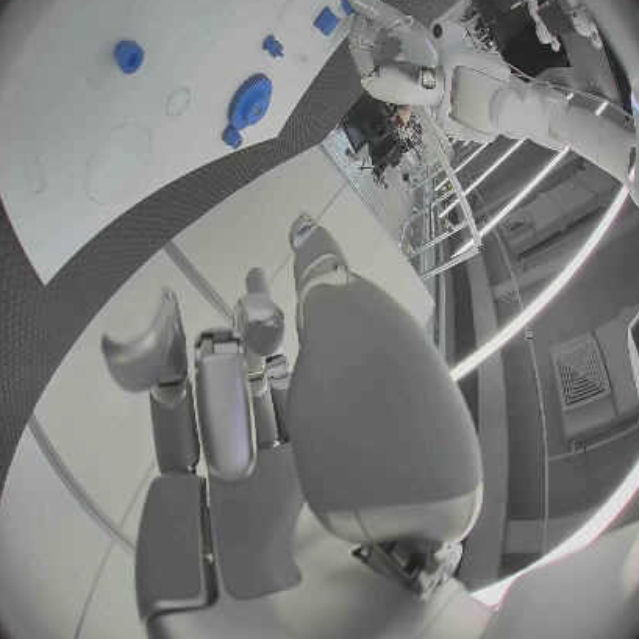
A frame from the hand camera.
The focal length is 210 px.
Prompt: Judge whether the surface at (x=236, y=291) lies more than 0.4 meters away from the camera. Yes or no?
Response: yes

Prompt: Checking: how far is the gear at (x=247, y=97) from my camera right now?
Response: 0.182 meters

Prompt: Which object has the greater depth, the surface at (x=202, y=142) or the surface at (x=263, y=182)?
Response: the surface at (x=263, y=182)

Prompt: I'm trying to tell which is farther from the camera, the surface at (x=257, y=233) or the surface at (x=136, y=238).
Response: the surface at (x=257, y=233)

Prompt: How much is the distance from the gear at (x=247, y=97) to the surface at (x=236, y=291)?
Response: 0.826 meters

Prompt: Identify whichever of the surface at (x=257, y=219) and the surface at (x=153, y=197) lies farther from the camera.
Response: the surface at (x=257, y=219)

